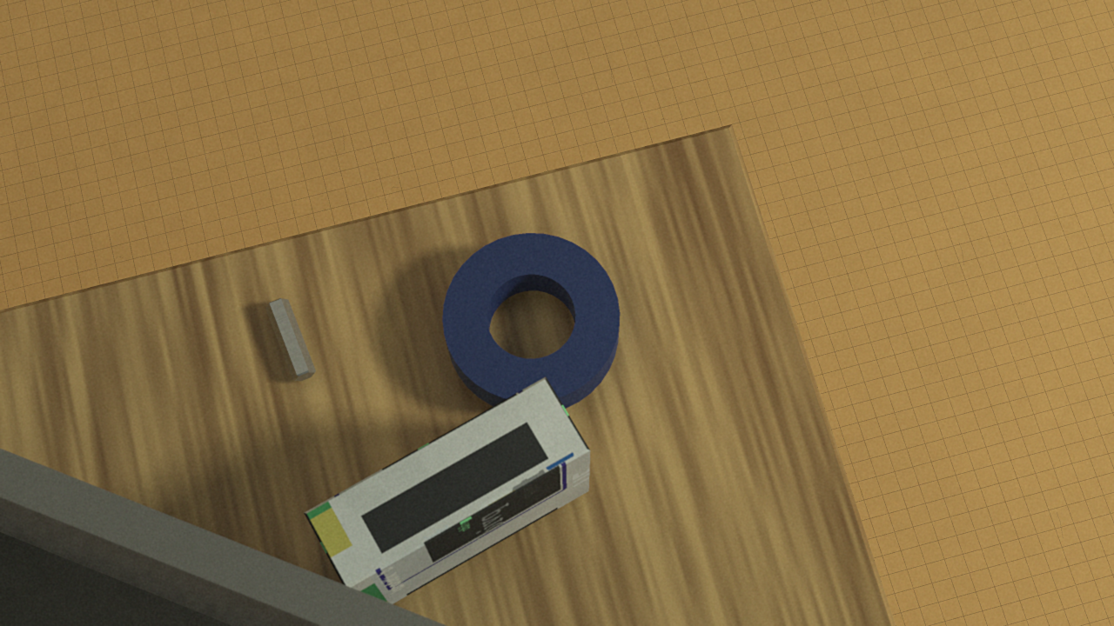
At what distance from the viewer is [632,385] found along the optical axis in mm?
640

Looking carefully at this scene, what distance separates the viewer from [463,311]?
63.0 cm

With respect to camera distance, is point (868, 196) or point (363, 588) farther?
point (868, 196)

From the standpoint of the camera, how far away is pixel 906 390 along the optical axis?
1.290 meters

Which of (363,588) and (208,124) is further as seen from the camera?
(208,124)

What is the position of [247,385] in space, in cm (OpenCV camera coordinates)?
(-11.4, 2.7, 64.2)

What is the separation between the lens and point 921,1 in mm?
1386

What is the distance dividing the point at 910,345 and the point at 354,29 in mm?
499

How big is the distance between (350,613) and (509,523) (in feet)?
0.523

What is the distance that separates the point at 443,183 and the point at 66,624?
0.765m

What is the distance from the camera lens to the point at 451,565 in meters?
0.612

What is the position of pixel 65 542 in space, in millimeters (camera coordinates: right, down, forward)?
(-149, 70, 530)

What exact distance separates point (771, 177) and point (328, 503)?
83.4cm

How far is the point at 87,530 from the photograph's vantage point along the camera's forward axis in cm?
45.4

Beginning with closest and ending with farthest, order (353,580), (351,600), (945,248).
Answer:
(351,600) → (353,580) → (945,248)

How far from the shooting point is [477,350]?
625 mm

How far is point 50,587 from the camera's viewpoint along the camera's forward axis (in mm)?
617
